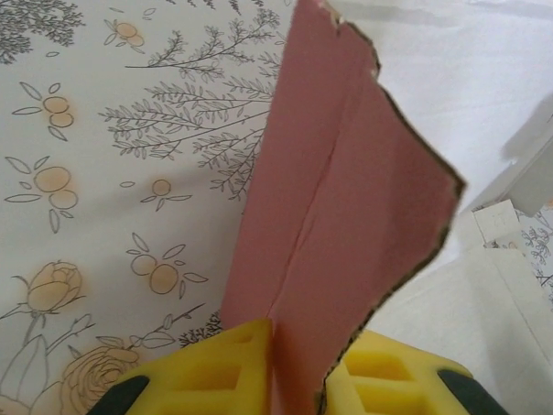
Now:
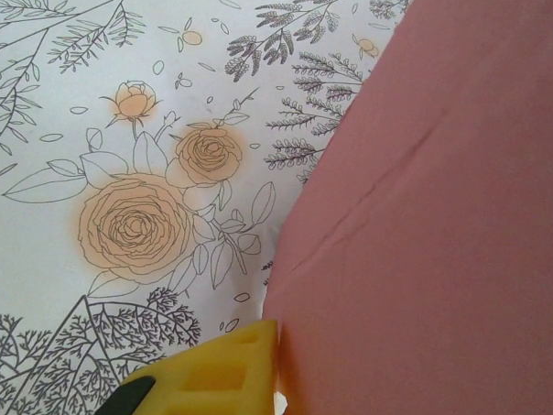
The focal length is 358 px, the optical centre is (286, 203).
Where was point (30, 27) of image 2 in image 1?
[263, 107]
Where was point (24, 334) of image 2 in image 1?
hidden
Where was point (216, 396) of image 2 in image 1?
on the gripper
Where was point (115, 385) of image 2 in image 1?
on the gripper
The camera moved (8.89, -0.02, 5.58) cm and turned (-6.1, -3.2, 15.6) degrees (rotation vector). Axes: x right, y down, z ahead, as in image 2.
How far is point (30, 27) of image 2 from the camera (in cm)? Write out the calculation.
Match in image 1: (263, 107)
Lens distortion: small
Without the rotation = (263, 107) rotated by (6.1, 3.2, -15.6) degrees = (251, 73)
Disparity in x = 251 - 30 = 221 px
Pixels from centre = 251 - 286 = -35 px
Depth = (focal length * move right - pixels from centre * move ahead) / disparity = (358 * 8.89 - (-35) * 5.58) / 221 = (3182.62 - (-195.3)) / 221 = 3377.92 / 221 = 15.3 cm
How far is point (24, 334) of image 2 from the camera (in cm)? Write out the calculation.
Match in image 1: hidden, so can't triangulate
Depth by eye ~ 10.7 cm
